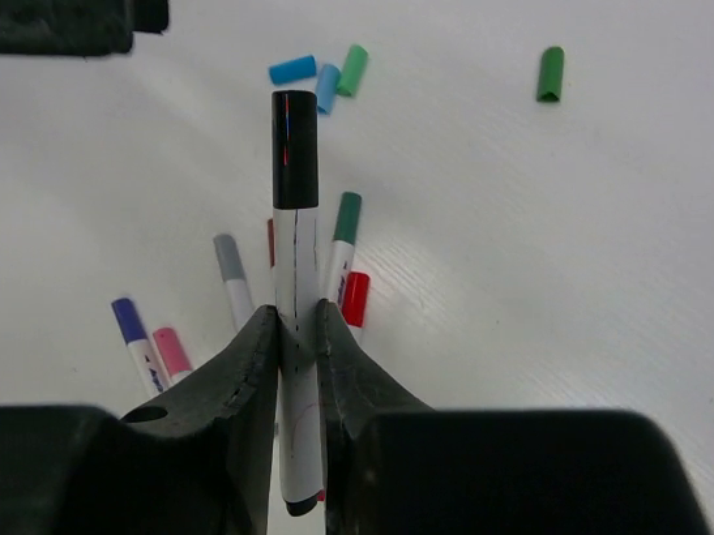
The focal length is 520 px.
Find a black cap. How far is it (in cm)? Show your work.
Location: (293, 107)
Opposite edges: (295, 90), (295, 208)
Span in the image = 208 − 90 = 118 px
True span ≈ 3.0 cm
Distance = focal length × true span / span in the image = 520 × 3.0 / 118 = 13.2 cm
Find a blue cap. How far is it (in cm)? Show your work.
Location: (124, 309)
Opposite edges: (120, 299), (136, 340)
Span in the image = √((136 − 120)² + (340 − 299)²) = 44 px
True span ≈ 2.8 cm
Distance = focal length × true span / span in the image = 520 × 2.8 / 44 = 33.1 cm
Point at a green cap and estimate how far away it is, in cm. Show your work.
Location: (350, 200)
Opposite edges: (344, 240), (353, 192)
Span in the image = √((353 − 344)² + (240 − 192)²) = 49 px
True span ≈ 2.9 cm
Distance = focal length × true span / span in the image = 520 × 2.9 / 49 = 30.8 cm
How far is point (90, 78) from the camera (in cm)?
38.0
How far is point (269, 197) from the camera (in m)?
0.321
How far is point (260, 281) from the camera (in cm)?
30.9
